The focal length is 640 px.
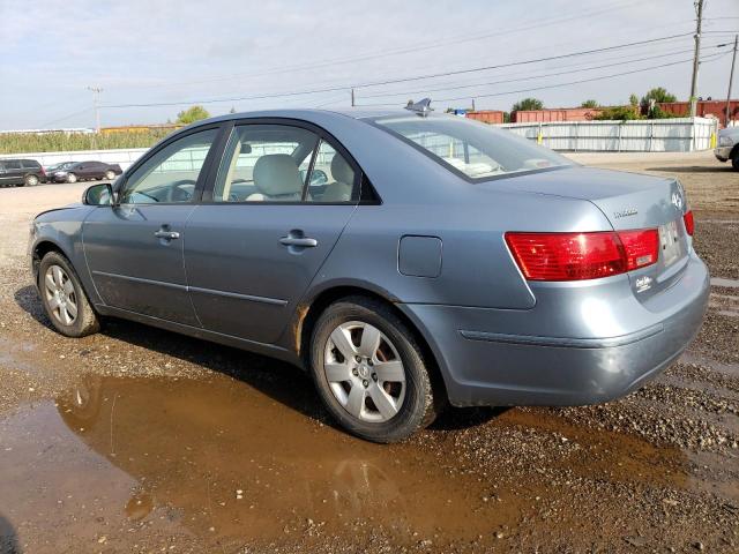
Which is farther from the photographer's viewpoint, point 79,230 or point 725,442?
point 79,230

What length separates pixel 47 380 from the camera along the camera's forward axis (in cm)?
428

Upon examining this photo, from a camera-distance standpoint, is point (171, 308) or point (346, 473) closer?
point (346, 473)

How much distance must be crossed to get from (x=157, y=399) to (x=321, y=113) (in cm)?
198

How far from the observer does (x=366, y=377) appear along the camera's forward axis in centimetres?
312

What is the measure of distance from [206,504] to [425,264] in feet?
4.61

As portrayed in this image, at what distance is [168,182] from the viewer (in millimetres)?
4203

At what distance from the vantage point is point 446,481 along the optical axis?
283cm

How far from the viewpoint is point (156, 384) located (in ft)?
13.5

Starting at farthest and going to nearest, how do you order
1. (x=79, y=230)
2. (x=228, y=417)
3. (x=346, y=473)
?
(x=79, y=230), (x=228, y=417), (x=346, y=473)

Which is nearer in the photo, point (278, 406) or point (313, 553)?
point (313, 553)

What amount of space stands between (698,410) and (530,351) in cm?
138

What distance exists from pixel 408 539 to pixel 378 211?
1419mm

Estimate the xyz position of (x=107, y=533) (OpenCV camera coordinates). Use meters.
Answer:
(-1.06, 1.04, 2.58)

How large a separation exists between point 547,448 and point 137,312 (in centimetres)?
283

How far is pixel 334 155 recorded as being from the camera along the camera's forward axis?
3.28m

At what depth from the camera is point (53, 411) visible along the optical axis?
150 inches

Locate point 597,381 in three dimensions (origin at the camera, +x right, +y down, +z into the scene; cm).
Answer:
(91, 42, 253)

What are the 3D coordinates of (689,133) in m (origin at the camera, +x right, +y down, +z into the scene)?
(18.82, -8.45, 37.38)

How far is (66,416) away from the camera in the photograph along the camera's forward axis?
3732mm

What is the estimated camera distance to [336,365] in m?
3.21

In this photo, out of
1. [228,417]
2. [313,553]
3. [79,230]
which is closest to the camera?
[313,553]

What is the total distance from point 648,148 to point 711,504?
41150 millimetres
